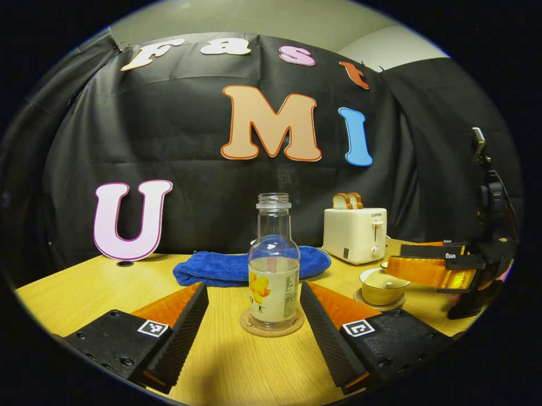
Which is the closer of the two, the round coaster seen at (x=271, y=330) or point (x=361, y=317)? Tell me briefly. Point (x=361, y=317) is nearer.
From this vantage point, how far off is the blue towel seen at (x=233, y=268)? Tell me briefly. About 35 cm from the camera.
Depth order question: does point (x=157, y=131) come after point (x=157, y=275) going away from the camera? Yes
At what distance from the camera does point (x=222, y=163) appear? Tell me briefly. 53 cm.
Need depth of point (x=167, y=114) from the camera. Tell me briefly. Depth: 46 cm.
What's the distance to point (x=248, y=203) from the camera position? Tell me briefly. Roughly 55 cm.
